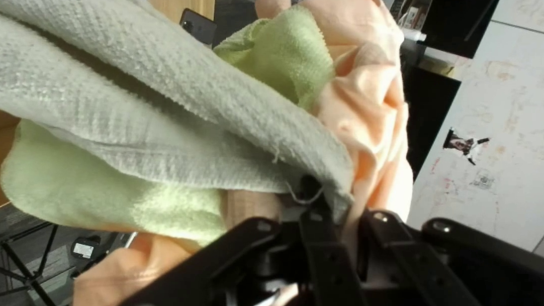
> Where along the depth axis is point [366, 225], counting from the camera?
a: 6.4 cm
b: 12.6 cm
b
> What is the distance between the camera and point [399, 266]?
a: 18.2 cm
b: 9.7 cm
b
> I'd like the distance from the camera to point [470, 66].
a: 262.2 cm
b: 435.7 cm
a
